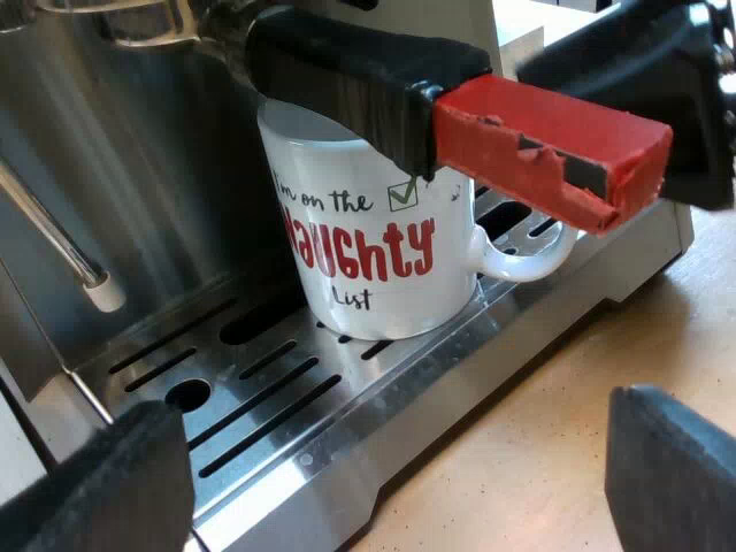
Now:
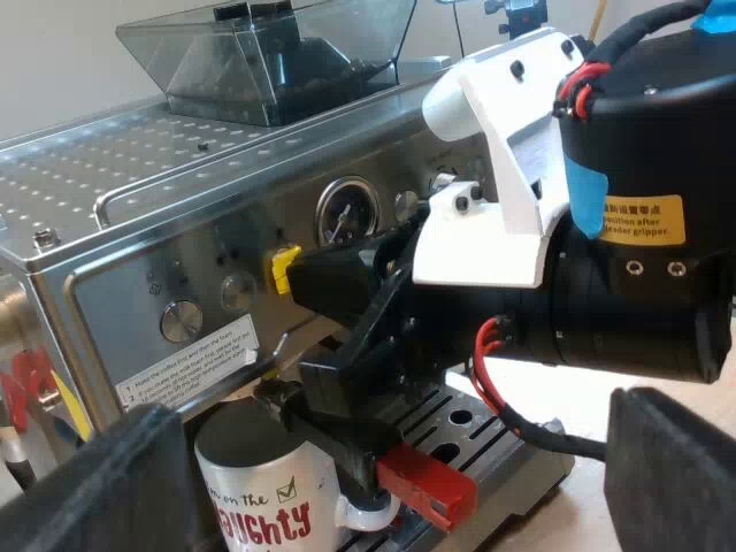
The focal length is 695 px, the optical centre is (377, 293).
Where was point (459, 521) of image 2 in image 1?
[629, 209]
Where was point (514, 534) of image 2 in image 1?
[602, 330]
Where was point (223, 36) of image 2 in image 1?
out of view
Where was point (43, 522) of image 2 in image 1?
on the gripper
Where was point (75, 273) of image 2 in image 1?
out of view
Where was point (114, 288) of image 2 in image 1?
out of view
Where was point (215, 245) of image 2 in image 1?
out of view
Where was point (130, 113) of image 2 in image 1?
out of view
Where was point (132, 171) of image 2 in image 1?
out of view
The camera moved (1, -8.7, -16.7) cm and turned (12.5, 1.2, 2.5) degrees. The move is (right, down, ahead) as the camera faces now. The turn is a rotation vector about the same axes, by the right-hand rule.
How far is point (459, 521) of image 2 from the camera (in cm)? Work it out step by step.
Same point in image 1: (629, 209)
Lens distortion: small
With the camera's turn undone = (629, 209) rotated by (-12.5, -1.2, -2.5) degrees = (611, 351)
Parallax in y = 351 − 521 = -170 px
Pixels from centre = 351 − 293 = 58 px
Depth = (focal length × move down − pixels from centre × move ahead) / parallax = (695 × (-8.7) − 58 × (-16.7)) / (-170) = (-6046.5 − (-968.6)) / (-170) = -5077.9 / (-170) = 29.9 cm
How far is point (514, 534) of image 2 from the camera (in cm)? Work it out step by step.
Same point in image 1: (602, 330)
Lens distortion: small
With the camera's turn undone = (602, 330) rotated by (-12.5, -1.2, -2.5) degrees = (598, 476)
Parallax in x = 598 − 514 = 84 px
Pixels from centre = 598 − 377 = 221 px
Depth = (focal length × move right − pixels from centre × move ahead) / parallax = (695 × 1 − 221 × (-16.7)) / 84 = (695 − (-3690.7)) / 84 = 4385.7 / 84 = 52.2 cm
